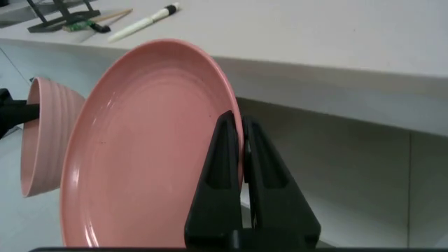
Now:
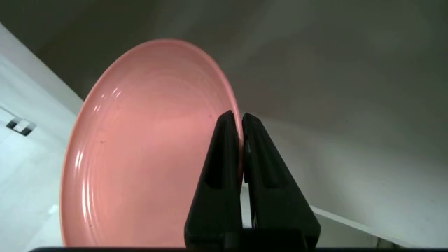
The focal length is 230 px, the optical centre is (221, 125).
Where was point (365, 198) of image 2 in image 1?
[352, 231]
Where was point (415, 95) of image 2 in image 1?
[378, 184]
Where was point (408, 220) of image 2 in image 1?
[371, 242]
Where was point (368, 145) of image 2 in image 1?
[354, 206]
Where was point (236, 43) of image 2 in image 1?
[283, 142]
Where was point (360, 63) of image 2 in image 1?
[351, 163]
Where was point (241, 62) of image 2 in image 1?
[286, 154]
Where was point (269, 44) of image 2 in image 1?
[302, 145]
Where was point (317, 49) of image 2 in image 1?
[329, 152]
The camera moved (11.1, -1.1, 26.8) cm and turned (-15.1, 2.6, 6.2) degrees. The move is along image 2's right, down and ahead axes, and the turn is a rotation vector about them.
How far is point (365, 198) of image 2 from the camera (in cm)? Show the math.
Same point in image 1: (352, 231)
Lens distortion: small
With the camera's turn undone = (352, 231) rotated by (15.1, -2.6, -6.2) degrees = (336, 150)
Disparity in y = 150 - 198 = -48 px
Pixels from centre = 150 - 125 = 25 px
Depth = (focal length * move down - pixels from centre * move ahead) / disparity = (230 * (-1.1) - 25 * 26.8) / (-48) = (-253 - 670) / (-48) = -923 / (-48) = 19.2 cm
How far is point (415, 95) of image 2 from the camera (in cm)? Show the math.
Same point in image 1: (378, 184)
Lens distortion: small
With the camera's turn undone = (378, 184) rotated by (15.1, -2.6, -6.2) degrees = (362, 106)
Disparity in x = 362 - 415 = -53 px
Pixels from centre = 362 - 221 = 141 px
Depth = (focal length * move right - pixels from centre * move ahead) / disparity = (230 * 11.1 - 141 * 26.8) / (-53) = (2553 - 3778.8) / (-53) = -1225.8 / (-53) = 23.1 cm
